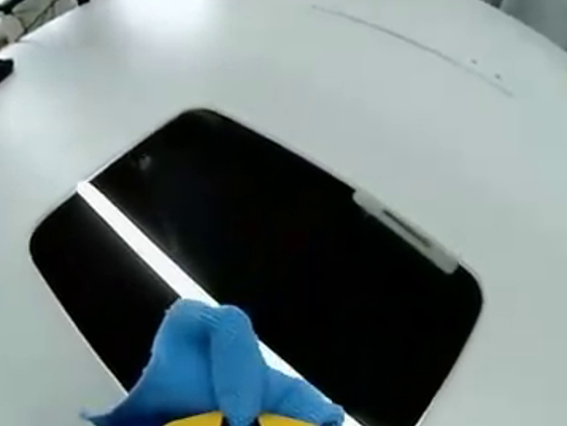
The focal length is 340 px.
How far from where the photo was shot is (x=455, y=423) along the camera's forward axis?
0.121m

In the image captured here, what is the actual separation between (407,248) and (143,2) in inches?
21.80

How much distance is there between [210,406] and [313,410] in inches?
1.51

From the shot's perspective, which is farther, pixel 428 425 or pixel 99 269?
pixel 99 269

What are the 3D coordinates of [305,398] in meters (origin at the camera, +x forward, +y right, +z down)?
(0.110, 0.010, 0.067)

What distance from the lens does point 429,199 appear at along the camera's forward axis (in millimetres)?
199

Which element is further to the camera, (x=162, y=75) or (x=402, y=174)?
(x=162, y=75)

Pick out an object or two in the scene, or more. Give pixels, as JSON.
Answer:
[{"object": "mirror", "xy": [253, 234]}]

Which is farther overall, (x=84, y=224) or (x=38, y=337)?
(x=84, y=224)

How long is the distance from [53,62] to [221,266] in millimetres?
391

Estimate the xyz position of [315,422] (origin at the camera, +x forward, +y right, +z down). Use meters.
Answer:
(0.105, 0.014, 0.075)

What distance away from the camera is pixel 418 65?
0.312 metres

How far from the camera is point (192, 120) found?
0.227m

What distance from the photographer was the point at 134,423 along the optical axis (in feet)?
0.319

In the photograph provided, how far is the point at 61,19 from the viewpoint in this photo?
18.53 inches

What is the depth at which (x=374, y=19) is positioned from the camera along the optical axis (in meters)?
0.389

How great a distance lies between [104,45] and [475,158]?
0.419m

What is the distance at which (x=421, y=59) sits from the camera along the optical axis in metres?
0.323
